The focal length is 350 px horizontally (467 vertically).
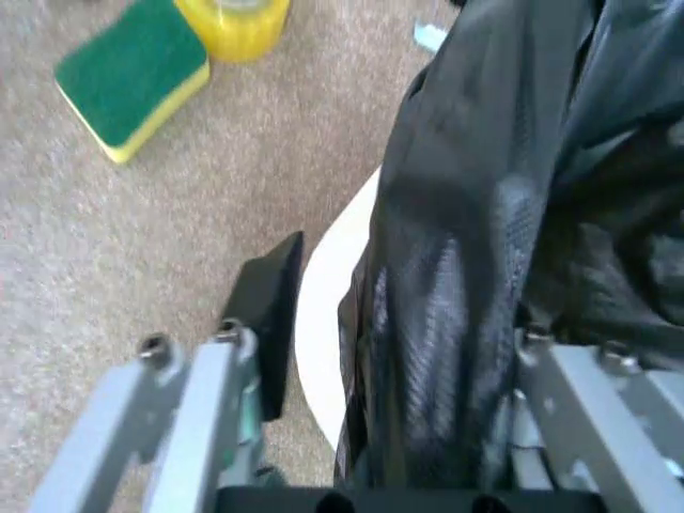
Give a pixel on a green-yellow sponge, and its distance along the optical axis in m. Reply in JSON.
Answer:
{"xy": [134, 90], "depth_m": 0.298}

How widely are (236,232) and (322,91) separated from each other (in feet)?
0.492

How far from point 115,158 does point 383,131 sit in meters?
0.268

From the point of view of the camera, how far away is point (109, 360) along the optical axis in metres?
0.289

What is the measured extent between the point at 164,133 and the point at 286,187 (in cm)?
12.1

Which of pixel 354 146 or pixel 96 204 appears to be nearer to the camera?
pixel 96 204

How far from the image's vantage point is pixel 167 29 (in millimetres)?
311

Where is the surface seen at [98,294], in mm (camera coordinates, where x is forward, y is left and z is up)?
(292, 205, -22)

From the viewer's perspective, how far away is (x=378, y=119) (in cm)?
39.6

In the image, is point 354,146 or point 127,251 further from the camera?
point 354,146

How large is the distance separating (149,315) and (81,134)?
13.3 cm

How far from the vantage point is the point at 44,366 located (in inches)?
10.83

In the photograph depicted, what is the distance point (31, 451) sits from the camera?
269 millimetres

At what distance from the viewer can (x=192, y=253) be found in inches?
12.63

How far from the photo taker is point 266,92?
1.177ft

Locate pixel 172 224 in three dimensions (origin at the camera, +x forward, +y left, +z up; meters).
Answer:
(0.317, 0.154, 0.024)

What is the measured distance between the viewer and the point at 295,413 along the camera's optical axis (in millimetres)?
338
